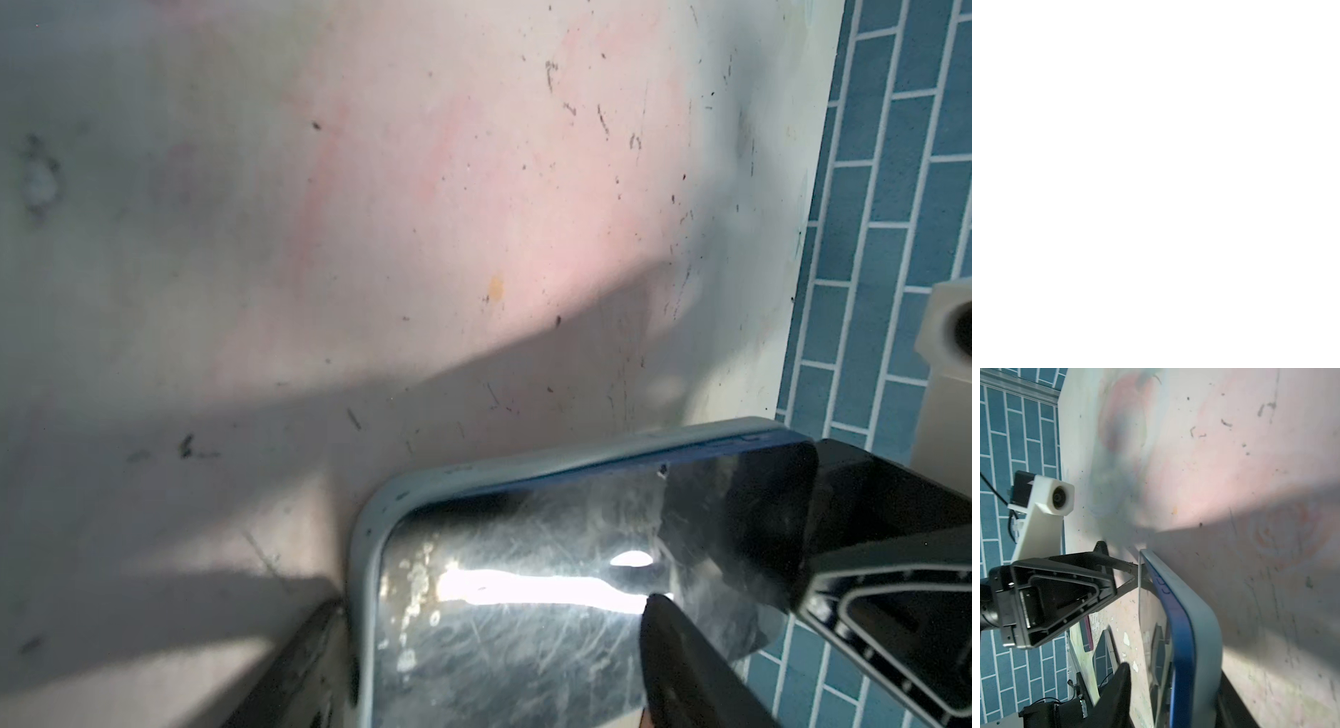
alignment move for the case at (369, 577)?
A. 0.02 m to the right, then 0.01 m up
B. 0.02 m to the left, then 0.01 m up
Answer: B
